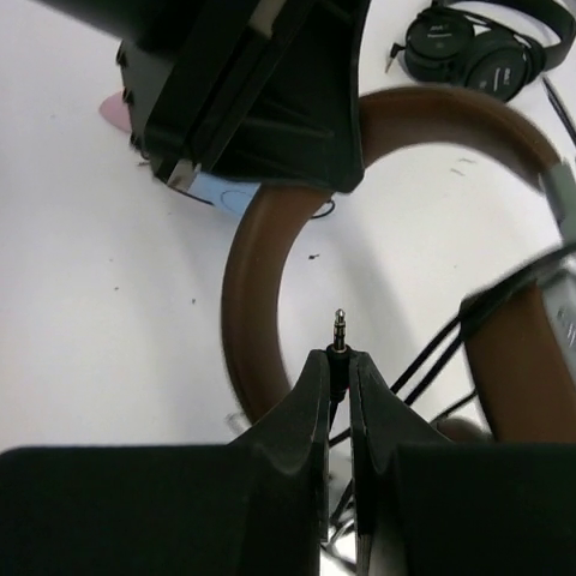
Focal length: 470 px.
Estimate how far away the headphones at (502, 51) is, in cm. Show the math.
True size ≈ 17.0 cm
Edges: (391, 51), (568, 51)
Size in pixels = 568 - 391 = 177 px
Depth = focal length × true size / size in pixels = 470 × 17.0 / 177 = 45.1 cm
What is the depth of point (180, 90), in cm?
11.4
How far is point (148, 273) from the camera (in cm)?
38.2
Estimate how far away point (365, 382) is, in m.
0.114
